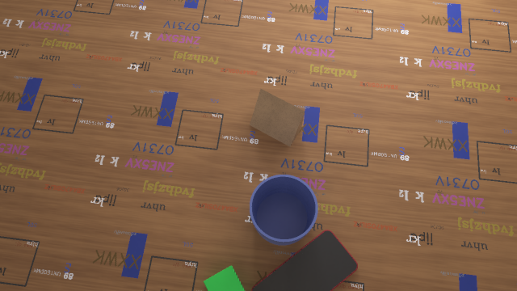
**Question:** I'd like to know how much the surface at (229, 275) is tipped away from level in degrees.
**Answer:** 0

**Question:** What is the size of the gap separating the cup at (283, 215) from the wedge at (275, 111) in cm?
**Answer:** 8

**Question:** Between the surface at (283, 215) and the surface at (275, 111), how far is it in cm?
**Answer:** 17

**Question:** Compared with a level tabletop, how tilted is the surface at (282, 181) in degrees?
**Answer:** 87

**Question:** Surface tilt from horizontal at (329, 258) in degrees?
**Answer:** 0

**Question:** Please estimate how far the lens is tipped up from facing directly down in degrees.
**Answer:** 21

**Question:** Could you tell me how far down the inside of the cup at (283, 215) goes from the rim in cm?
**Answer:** 7

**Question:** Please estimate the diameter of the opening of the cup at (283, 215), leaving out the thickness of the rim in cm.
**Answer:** 9

